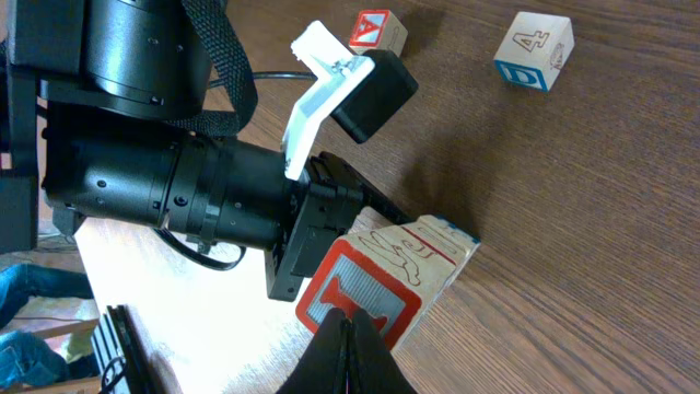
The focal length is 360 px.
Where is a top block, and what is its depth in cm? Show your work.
Position in the image: (536, 48)
Edge pixels: (508, 33), (564, 63)
Size in pixels = √((564 - 508)² + (63 - 33)²) = 64 px
Actual size ≈ 3.8 cm
Distance from the camera = focal length · actual size / size in pixels = 360 · 3.8 / 64 = 21.4 cm
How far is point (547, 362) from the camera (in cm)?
19.3
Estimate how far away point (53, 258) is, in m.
1.616
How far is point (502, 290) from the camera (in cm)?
21.3
